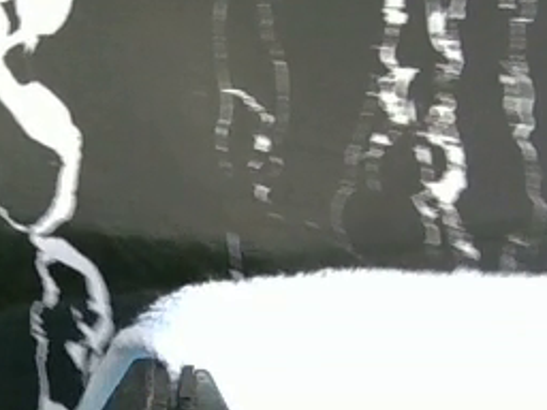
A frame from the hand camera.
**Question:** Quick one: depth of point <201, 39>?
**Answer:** around 22.5 cm

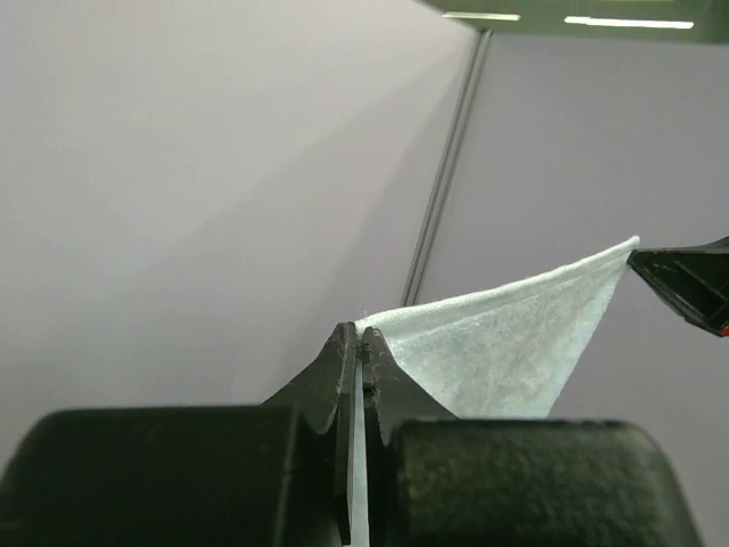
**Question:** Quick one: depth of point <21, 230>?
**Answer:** around 53.7 cm

